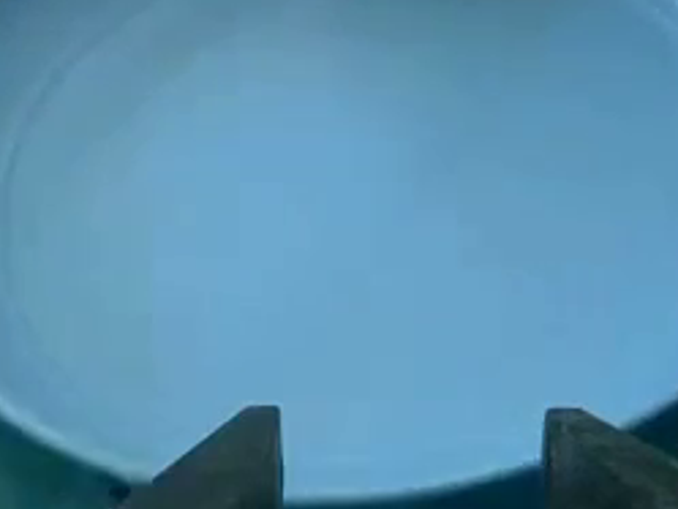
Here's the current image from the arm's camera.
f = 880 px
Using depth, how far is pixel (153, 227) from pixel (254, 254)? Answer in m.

Estimated: 0.026 m.

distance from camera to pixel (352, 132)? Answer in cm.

It's about 21.6 cm away.

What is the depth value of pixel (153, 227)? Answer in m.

It's roughly 0.205 m from the lens.

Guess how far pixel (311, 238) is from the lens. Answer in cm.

Looks like 19.8 cm.

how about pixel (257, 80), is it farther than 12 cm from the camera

yep

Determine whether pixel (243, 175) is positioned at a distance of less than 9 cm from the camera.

nope

